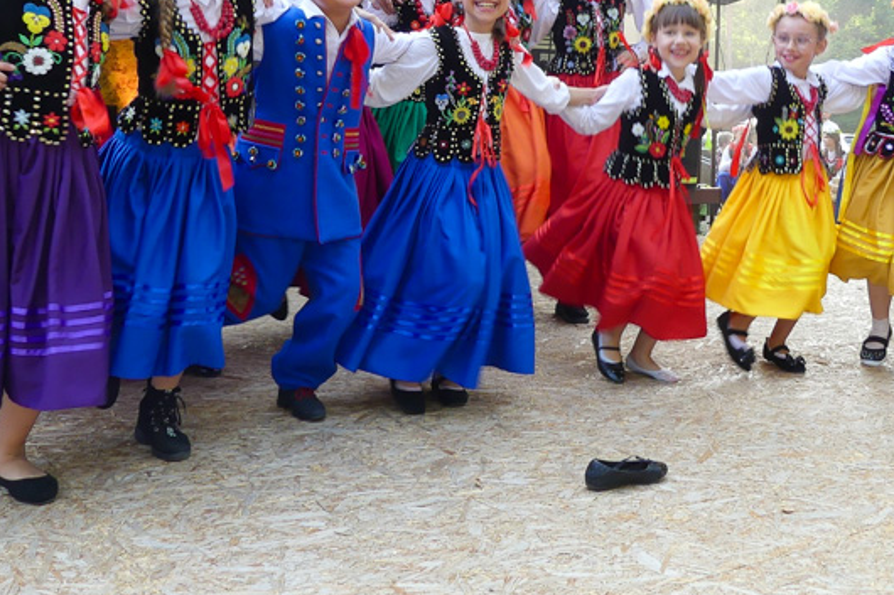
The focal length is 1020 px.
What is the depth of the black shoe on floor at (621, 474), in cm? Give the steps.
Edges: (584, 475), (666, 473)
Actual size ≈ 22.6 cm
Apparent size = sqrt((666 - 584)^2 + (475 - 473)^2) = 82 px
Depth = focal length * actual size / apparent size = 1020 * 22.6 / 82 = 281.1 cm
